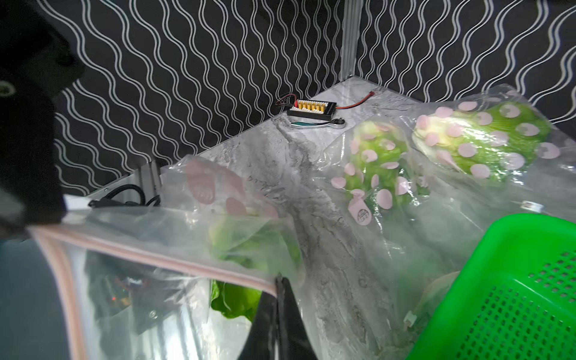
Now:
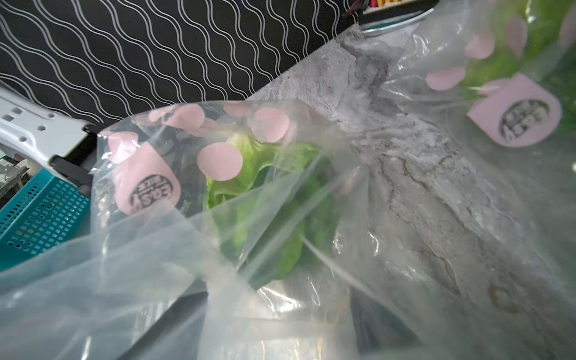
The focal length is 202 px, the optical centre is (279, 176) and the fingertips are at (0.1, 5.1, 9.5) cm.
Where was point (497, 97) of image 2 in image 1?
[356, 205]
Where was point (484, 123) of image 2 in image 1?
[353, 214]
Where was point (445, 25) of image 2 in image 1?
[336, 152]
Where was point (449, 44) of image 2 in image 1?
[338, 163]
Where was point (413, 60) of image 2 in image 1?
[324, 164]
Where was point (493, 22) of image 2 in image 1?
[354, 159]
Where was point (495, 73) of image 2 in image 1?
[355, 184]
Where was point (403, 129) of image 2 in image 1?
[320, 199]
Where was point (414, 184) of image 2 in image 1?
[328, 232]
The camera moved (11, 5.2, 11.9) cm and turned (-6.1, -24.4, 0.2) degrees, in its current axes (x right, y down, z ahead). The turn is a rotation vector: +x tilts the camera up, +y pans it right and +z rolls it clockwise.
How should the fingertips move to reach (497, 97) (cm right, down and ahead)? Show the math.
Match in image 1: (356, 205)
Lens distortion: small, but non-square pixels can throw off triangulation
Depth by eye ≈ 11.7 cm
Right of the camera ≈ 12.7 cm
Down from the camera ≈ -4.2 cm
Offset = (right, down, depth) - fingertips = (12.7, -4.2, 11.7) - (0.1, 5.1, 9.5) = (12.6, -9.3, 2.2) cm
Between the fingers? no
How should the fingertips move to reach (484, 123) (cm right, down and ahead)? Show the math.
Match in image 1: (353, 214)
Lens distortion: small, but non-square pixels can throw off triangulation
Depth by eye ≈ 12.0 cm
Right of the camera ≈ 12.3 cm
Down from the camera ≈ -2.9 cm
Offset = (right, down, depth) - fingertips = (12.3, -2.9, 12.0) - (0.1, 5.1, 9.5) = (12.2, -8.0, 2.5) cm
Between the fingers? no
